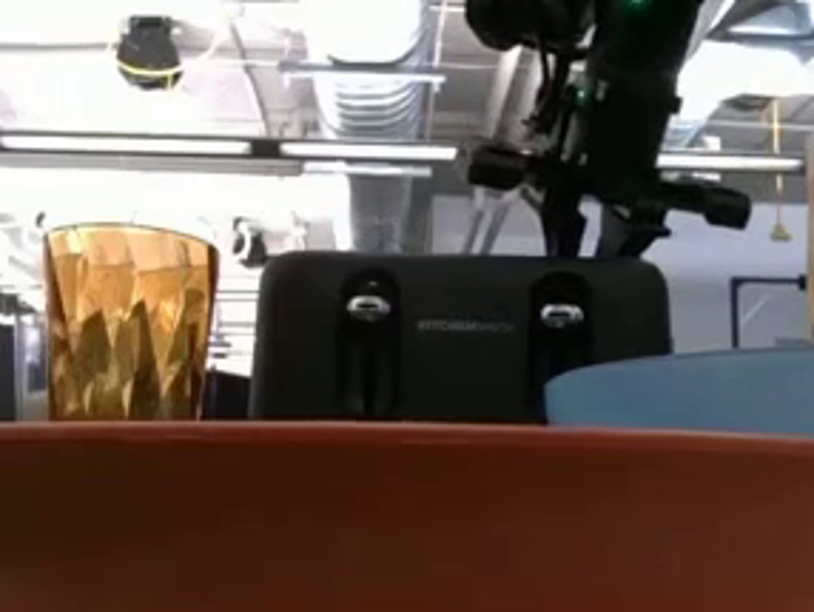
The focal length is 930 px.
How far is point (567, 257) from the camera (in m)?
0.580
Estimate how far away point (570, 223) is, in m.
0.562
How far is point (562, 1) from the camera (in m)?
0.538
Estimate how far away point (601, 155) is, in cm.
55.0
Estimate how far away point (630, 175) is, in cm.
55.3
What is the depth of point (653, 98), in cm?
53.5
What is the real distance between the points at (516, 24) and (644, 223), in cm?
14.4
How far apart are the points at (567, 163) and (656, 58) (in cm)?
7.7
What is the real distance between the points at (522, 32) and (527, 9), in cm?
1.7
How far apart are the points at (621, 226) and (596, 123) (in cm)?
7.2
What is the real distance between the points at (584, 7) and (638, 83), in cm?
6.1
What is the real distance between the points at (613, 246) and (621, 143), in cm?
7.2
